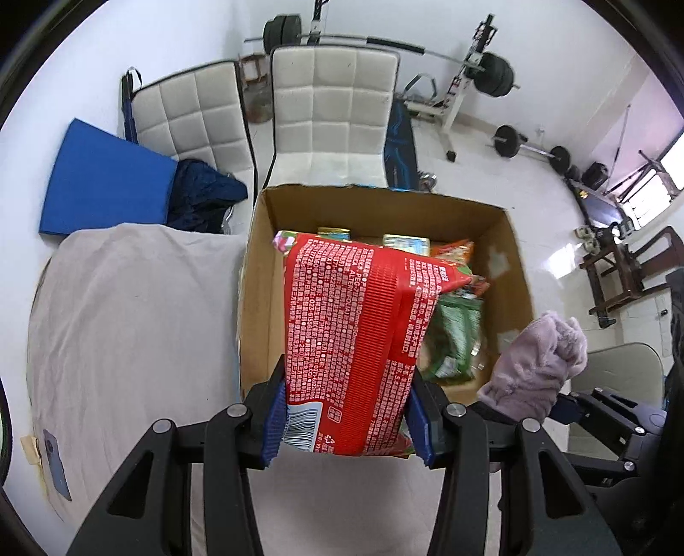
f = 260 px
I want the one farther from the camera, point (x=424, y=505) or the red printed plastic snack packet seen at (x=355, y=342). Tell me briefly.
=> Point (x=424, y=505) is further away.
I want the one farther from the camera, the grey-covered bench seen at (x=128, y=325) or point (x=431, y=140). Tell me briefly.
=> Point (x=431, y=140) is further away.
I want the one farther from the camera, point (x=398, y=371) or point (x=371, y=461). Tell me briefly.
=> Point (x=371, y=461) is further away.
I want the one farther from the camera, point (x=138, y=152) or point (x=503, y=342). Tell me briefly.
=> Point (x=138, y=152) is further away.
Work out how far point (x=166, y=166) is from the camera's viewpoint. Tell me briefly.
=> Estimated at 25.4 inches.
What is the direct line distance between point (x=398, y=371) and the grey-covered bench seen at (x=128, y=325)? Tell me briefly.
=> Estimated: 18.1 inches.
